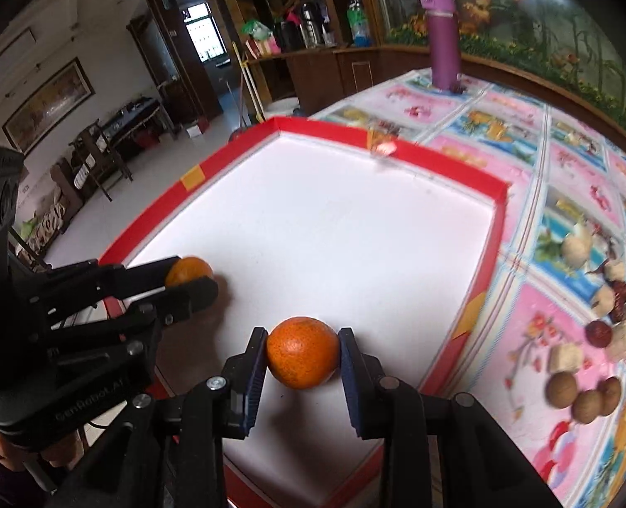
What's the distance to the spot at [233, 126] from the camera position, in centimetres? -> 256.6 centimetres.
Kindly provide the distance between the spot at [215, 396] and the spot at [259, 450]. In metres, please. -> 0.067 metres.
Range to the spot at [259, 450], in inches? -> 4.0 inches.
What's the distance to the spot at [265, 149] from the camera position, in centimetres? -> 27.4 centimetres.
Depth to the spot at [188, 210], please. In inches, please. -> 9.2 inches.
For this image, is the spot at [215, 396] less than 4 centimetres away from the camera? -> No.
